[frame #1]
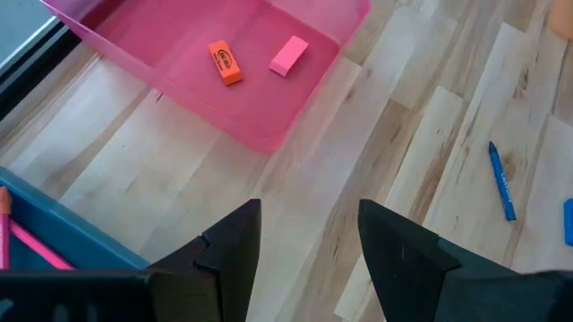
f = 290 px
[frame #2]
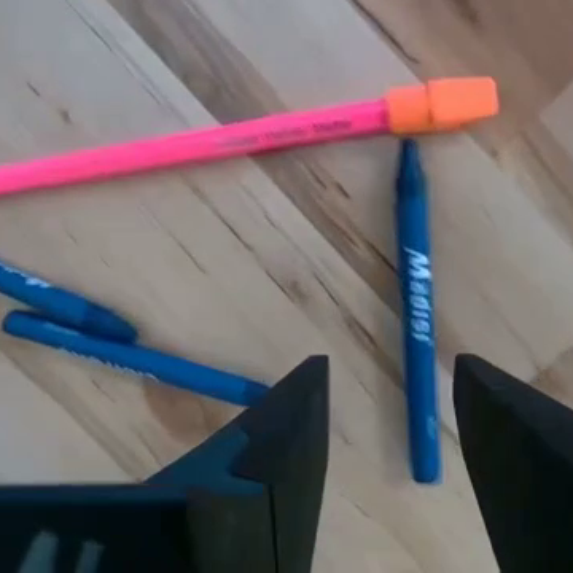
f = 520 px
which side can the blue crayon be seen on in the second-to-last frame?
right
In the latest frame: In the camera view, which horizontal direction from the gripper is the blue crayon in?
left
